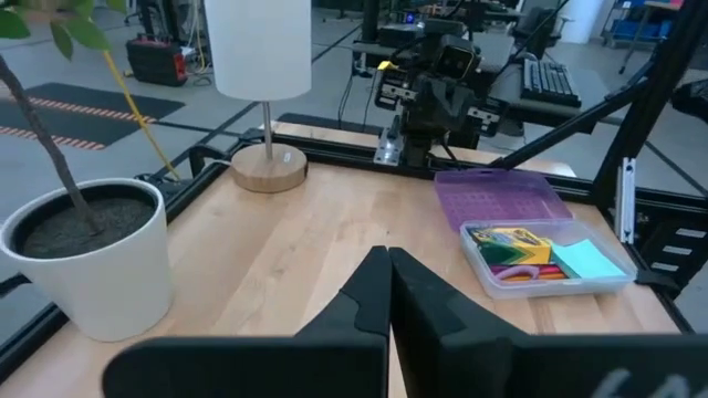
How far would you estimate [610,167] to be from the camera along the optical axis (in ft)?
2.193

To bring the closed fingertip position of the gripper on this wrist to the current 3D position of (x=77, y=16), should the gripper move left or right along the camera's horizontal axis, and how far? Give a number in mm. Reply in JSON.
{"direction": "left", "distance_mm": 217}

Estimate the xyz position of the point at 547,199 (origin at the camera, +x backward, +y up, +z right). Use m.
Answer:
(-0.643, 0.005, 0.343)

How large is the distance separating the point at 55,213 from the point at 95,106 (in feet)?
11.460

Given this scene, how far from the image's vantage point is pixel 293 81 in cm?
56.0

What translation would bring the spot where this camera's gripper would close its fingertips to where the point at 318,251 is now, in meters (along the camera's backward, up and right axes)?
(-0.418, -0.053, -0.067)

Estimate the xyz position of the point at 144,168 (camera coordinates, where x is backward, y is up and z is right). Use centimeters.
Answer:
(-232.4, 22.0, -139.0)

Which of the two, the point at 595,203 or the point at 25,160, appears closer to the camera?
the point at 595,203

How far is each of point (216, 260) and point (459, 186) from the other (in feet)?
1.448

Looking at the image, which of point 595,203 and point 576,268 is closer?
point 576,268

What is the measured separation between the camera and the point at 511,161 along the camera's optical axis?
697 mm

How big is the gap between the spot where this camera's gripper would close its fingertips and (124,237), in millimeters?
341

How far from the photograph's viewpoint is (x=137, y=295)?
36.2 centimetres

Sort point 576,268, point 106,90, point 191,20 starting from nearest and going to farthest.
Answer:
point 576,268 < point 106,90 < point 191,20

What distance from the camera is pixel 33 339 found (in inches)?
14.46

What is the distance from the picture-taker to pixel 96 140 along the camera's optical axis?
2.593 metres

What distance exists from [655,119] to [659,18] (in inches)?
247.80

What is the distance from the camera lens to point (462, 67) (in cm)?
49.8

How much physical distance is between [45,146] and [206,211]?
30.1 centimetres

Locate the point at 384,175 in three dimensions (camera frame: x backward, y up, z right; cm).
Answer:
(-73.3, 5.5, 5.6)

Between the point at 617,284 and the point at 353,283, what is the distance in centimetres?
54.6

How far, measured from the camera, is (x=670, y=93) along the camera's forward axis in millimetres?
577

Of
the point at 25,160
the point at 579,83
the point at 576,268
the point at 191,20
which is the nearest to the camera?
the point at 576,268

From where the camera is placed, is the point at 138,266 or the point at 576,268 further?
the point at 576,268

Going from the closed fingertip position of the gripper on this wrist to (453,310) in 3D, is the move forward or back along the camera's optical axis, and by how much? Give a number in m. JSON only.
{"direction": "back", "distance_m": 0.043}

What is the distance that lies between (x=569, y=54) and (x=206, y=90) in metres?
4.830

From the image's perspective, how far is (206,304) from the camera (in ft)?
1.424
